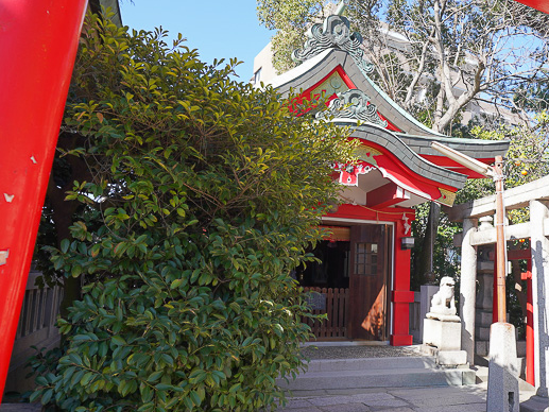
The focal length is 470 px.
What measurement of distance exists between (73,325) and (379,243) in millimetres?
7291

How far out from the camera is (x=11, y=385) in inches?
168

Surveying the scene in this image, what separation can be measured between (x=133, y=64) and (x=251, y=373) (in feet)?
6.41

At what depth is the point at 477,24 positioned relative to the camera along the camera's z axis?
14519 millimetres

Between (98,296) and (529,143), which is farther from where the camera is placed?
(529,143)

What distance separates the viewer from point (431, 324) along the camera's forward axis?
7.72 metres

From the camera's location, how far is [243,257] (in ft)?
9.74

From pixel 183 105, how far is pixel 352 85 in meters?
6.11

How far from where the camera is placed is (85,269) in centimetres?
284

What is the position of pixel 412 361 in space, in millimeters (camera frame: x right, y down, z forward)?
(2284, 2554, 7421)

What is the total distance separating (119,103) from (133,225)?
2.33ft

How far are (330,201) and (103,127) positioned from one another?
5.96ft

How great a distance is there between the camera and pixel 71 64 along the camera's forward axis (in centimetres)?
151

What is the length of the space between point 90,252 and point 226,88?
128 cm

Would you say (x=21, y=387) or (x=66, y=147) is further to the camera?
(x=21, y=387)

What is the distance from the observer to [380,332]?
9.12 meters

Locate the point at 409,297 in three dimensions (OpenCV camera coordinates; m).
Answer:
(2.68, 1.81, 8.95)

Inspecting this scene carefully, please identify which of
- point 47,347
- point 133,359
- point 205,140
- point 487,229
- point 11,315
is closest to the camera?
point 11,315

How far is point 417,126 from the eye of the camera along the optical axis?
859 centimetres

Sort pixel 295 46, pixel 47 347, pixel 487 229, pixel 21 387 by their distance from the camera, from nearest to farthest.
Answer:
pixel 21 387 → pixel 47 347 → pixel 487 229 → pixel 295 46

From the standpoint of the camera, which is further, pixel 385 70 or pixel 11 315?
pixel 385 70

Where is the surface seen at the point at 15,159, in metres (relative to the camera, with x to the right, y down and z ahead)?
(-0.65, -0.12, 1.35)

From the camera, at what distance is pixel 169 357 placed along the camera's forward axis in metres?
2.61
